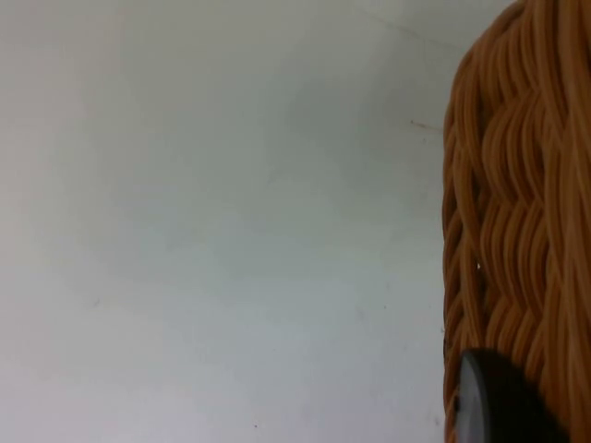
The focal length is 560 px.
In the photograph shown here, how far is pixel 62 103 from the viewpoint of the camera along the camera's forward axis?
0.848ft

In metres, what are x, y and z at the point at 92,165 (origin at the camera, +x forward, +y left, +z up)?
(0.266, 0.096, 0.031)

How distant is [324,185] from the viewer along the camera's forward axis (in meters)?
0.325

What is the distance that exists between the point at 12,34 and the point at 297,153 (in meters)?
0.147

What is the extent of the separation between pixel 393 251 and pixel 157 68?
17.2cm

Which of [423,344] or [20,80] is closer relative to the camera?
[20,80]

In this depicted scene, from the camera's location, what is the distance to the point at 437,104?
1.185 feet

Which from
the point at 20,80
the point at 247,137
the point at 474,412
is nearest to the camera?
the point at 474,412

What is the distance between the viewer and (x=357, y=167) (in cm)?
33.5

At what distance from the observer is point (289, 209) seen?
12.38 inches

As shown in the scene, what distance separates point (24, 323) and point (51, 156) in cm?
7.5

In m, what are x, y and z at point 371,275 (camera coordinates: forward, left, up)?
(0.341, -0.044, -0.026)

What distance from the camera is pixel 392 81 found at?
345mm

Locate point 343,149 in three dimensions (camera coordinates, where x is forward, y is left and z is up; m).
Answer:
(0.330, -0.026, 0.048)

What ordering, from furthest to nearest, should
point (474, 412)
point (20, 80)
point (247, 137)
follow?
point (247, 137) → point (20, 80) → point (474, 412)

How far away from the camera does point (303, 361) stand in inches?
12.66

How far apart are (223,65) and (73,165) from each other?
91 millimetres

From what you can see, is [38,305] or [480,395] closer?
[480,395]

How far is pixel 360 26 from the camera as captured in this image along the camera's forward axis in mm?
333

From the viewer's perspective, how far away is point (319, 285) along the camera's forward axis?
32.5 cm

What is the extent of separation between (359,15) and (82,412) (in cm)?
25.9

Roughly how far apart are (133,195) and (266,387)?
4.95 inches
